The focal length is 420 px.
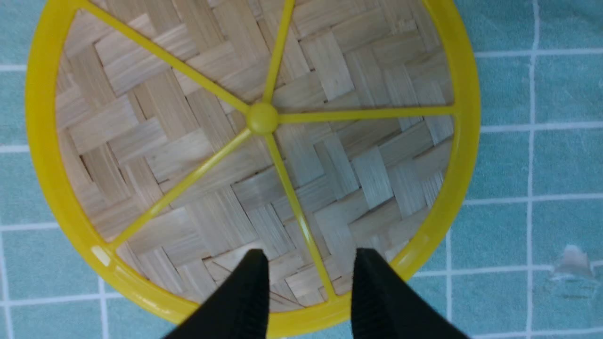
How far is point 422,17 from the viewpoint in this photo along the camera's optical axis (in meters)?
0.20

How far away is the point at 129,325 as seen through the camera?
8.66 inches

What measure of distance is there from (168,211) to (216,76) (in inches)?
2.49

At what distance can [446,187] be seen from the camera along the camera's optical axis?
20.7 cm

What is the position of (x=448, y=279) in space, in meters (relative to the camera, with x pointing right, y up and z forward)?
(0.078, -0.057, 0.230)

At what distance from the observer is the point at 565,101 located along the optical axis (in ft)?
0.74

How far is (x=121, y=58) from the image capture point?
18.5 centimetres

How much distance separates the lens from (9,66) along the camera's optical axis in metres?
0.20

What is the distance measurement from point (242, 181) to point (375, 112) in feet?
0.22

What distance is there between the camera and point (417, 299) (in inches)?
3.47

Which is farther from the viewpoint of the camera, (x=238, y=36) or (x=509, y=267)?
(x=509, y=267)

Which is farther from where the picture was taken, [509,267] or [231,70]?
[509,267]

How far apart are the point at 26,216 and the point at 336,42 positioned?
0.17 metres

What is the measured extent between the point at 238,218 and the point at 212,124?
0.142 ft

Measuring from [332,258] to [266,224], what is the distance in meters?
0.04

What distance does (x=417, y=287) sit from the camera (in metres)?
0.23

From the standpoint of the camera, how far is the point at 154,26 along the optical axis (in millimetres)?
183

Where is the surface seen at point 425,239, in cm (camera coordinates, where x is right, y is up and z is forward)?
(6.0, -3.2, 20.9)

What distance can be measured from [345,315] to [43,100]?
0.561 feet

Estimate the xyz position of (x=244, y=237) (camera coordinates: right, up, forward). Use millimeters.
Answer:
(-27, -28, 192)
